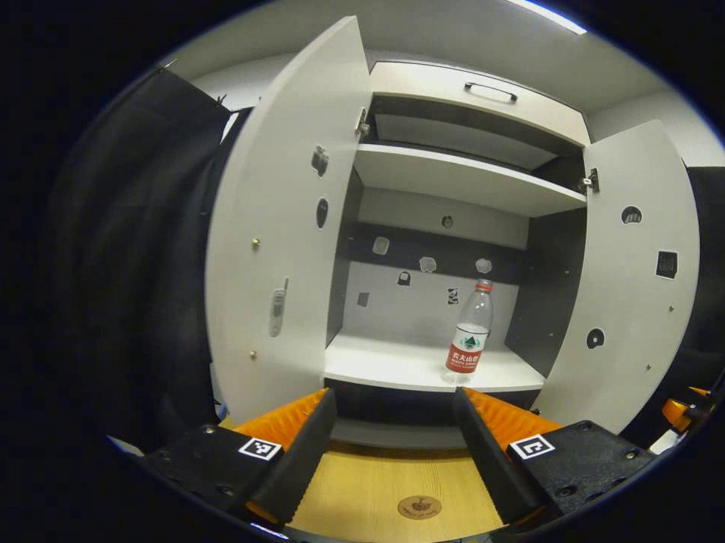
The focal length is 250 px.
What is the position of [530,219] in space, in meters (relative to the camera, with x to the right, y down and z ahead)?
(0.493, -0.183, 0.577)

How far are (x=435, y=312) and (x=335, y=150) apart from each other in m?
0.526

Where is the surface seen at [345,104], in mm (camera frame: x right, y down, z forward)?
(-33, -260, 257)

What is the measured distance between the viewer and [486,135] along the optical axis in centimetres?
43.9

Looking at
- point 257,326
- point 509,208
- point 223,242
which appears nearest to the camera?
point 223,242

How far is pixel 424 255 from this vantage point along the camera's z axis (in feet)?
2.066

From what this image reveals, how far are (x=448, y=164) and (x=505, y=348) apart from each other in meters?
0.566

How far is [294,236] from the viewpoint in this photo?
0.228 meters

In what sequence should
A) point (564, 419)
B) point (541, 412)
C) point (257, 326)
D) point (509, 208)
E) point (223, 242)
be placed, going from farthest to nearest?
1. point (509, 208)
2. point (541, 412)
3. point (564, 419)
4. point (257, 326)
5. point (223, 242)

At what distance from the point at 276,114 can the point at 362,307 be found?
578 mm

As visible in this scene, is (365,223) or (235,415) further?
(365,223)

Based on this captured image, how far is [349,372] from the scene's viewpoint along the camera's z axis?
1.335 ft

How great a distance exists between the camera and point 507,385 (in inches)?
14.40

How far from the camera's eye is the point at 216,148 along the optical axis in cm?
82.4

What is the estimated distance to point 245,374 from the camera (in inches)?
6.33

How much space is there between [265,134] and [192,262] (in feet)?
2.869

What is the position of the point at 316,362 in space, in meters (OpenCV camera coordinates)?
(-0.076, 0.159, 0.346)

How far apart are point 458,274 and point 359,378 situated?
1.348ft

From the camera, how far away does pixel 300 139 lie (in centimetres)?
18.5

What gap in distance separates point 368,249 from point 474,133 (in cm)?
44.7

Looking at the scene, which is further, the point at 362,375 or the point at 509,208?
the point at 509,208

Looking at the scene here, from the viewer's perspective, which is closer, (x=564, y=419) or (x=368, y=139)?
(x=564, y=419)

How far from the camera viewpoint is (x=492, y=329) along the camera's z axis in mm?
610
